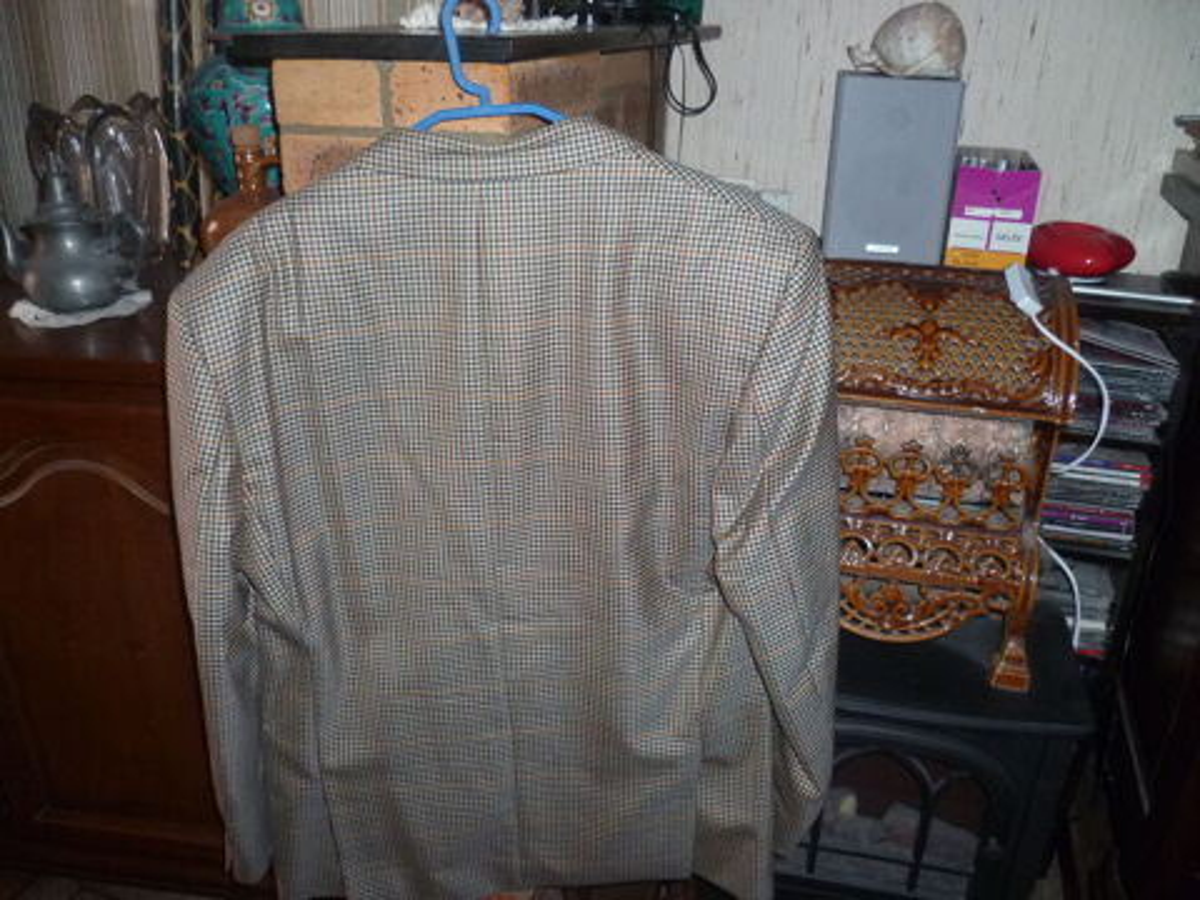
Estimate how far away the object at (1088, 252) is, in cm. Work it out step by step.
Endpoints: (1028, 243), (1136, 254)
Real size ≈ 13.0 cm
Size in pixels = √((1136 - 1028)² + (254 - 243)²) = 109 px
Focal length ≈ 970 px
Depth = focal length · real size / size in pixels = 970 · 13.0 / 109 = 115.7 cm
